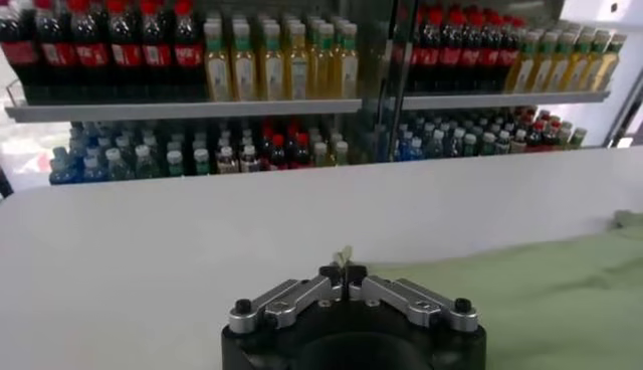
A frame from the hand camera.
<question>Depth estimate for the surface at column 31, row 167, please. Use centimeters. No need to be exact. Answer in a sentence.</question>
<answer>Measured from the camera, the surface at column 31, row 167 is 131cm away.</answer>
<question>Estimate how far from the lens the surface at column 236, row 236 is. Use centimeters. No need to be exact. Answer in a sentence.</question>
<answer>The z-distance from the camera to the surface at column 236, row 236 is 34cm.</answer>
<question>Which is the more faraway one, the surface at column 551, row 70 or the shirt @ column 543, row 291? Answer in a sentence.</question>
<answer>Of the two, the surface at column 551, row 70 and the shirt @ column 543, row 291, the farther is the surface at column 551, row 70.</answer>
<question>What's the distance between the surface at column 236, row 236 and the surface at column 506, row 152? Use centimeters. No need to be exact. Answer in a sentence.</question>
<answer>A straight line from the surface at column 236, row 236 to the surface at column 506, row 152 would be 116cm long.</answer>
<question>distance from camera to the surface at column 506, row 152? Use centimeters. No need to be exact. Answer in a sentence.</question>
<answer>The distance between the lens and the surface at column 506, row 152 is 120cm.</answer>
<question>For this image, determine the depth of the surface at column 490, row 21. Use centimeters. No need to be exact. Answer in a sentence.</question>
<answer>The distance between the camera and the surface at column 490, row 21 comes out to 101cm.</answer>
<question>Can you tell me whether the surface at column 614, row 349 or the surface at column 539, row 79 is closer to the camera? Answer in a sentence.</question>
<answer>Between the surface at column 614, row 349 and the surface at column 539, row 79, the one closer to the camera is the surface at column 614, row 349.</answer>
